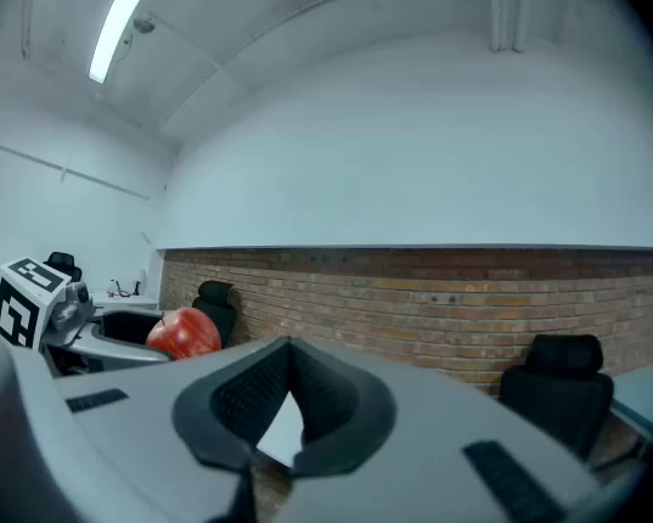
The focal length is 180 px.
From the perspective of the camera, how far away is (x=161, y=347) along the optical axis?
0.386ft

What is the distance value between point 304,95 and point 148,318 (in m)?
1.571

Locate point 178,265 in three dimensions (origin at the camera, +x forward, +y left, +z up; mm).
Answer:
(1722, 1700, -71)

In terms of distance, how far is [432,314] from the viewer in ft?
2.590

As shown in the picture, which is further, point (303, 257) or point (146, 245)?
point (146, 245)

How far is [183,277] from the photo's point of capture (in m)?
1.638

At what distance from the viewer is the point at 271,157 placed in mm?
1086

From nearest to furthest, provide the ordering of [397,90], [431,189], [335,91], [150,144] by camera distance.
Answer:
[431,189] → [397,90] → [335,91] → [150,144]

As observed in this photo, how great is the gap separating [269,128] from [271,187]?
55.5 centimetres

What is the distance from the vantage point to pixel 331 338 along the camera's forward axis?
0.956 metres

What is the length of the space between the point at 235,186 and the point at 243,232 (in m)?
0.410

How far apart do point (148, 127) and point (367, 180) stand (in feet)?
10.233

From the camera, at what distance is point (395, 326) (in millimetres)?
845

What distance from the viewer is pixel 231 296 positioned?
128.8cm

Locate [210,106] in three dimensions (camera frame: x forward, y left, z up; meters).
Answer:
(1.451, 1.283, 1.800)

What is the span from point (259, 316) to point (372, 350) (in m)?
0.737

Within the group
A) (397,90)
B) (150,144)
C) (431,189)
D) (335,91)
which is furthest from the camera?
(150,144)

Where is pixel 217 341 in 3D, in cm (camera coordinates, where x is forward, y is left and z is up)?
(16.1, 10.9, -8.4)

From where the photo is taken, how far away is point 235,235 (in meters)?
1.138

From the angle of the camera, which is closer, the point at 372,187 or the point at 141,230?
the point at 372,187

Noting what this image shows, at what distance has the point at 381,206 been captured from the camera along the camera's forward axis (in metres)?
0.799

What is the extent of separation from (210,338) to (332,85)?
1539 millimetres

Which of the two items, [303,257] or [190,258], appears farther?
[190,258]
